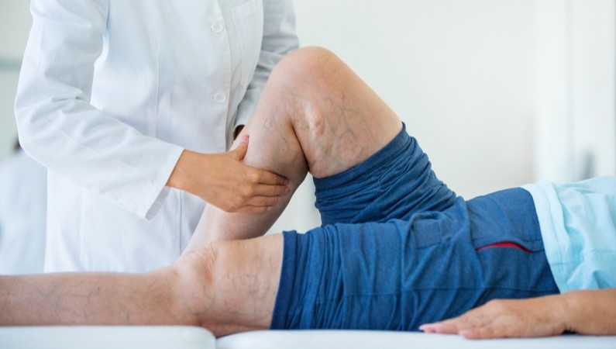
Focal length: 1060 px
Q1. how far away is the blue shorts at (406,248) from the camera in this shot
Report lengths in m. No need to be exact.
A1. About 1.47 metres from the camera.

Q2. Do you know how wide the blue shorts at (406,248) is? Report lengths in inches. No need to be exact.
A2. 14 inches

